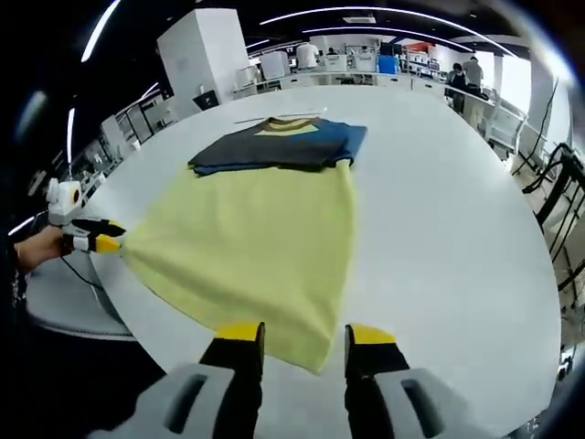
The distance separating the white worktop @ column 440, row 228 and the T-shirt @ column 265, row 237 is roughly 7.0 inches.
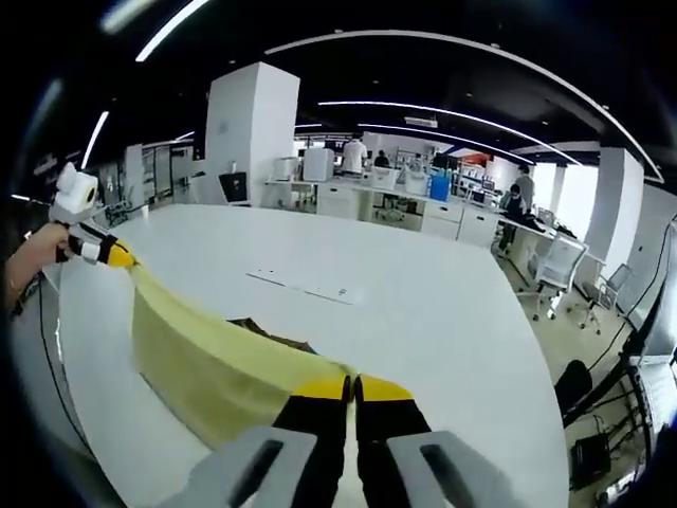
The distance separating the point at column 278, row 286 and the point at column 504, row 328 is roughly 21.1 inches.
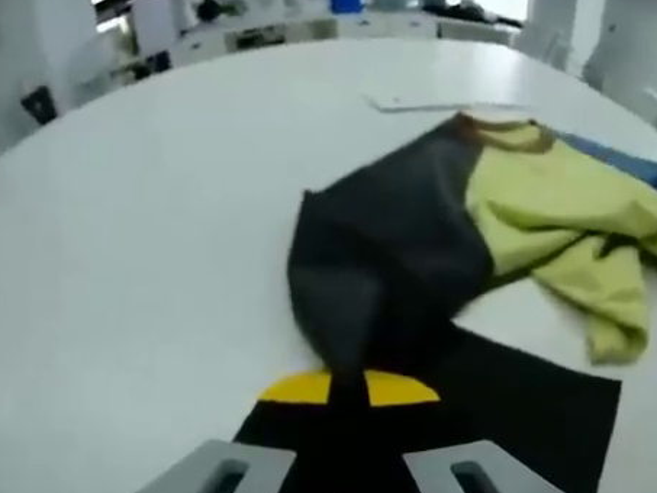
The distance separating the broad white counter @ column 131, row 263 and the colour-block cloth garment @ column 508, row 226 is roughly 10.0 inches.
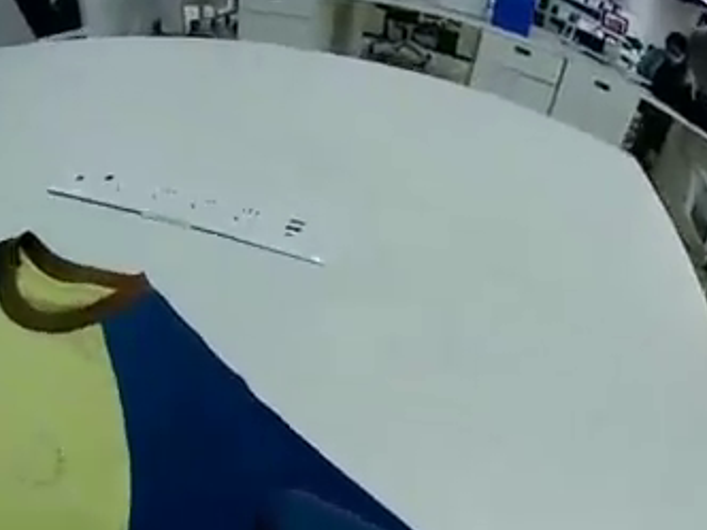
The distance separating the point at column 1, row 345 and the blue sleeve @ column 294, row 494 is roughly 9.8 inches.
